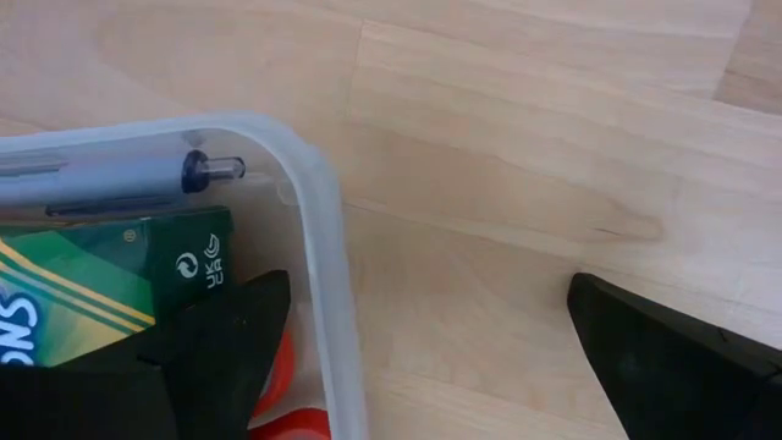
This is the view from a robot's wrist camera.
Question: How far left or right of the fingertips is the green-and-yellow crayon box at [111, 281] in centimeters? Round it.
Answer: 6 cm to the left or so.

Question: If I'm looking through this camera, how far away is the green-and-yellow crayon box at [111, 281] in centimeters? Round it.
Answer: Its depth is about 7 cm.

